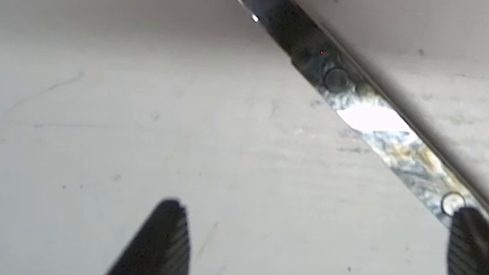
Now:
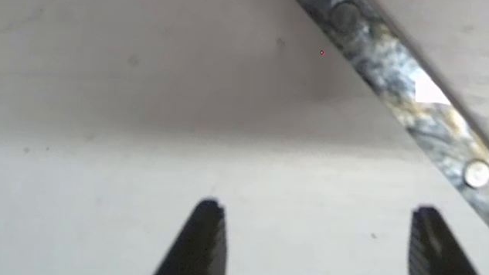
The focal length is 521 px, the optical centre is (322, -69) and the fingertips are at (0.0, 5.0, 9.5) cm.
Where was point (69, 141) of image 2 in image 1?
[100, 181]
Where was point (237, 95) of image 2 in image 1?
[237, 147]
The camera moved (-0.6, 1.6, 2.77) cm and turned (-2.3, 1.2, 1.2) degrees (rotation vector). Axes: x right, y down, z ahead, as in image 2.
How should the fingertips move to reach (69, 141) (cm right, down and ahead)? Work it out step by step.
Same point in image 1: (100, 181)
Lens distortion: small
Without the rotation = (100, 181) rotated by (2.3, -1.2, -1.2) degrees = (96, 162)
Shift in x = 96 − 69 = 27 px
Pixels from centre = 96 − 322 = -226 px
Depth = (focal length × move right − pixels from centre × move ahead) / shift = (521 × (-0.6) − (-226) × 2.77) / 27 = (-312.6 − (-626.02)) / 27 = 313.42 / 27 = 11.6 cm
Right of the camera ≈ -5.6 cm
Down from the camera ≈ 4.4 cm
From the fingertips = (right, down, depth) − fingertips = (-5.6, 4.4, 11.6) − (0.0, 5.0, 9.5) = (-5.6, -0.6, 2.1) cm
Is that point where the fingertips would close? no
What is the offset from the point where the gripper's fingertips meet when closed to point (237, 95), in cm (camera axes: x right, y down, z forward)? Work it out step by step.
Same point in image 1: (237, 147)
Lens distortion: small, but non-square pixels can throw off triangulation
Depth ≈ 12.1 cm
Right of the camera ≈ -2.0 cm
Down from the camera ≈ 3.6 cm
From the fingertips = (right, down, depth) − fingertips = (-2.0, 3.6, 12.1) − (0.0, 5.0, 9.5) = (-2.0, -1.4, 2.6) cm
Is that point where the fingertips would close? no
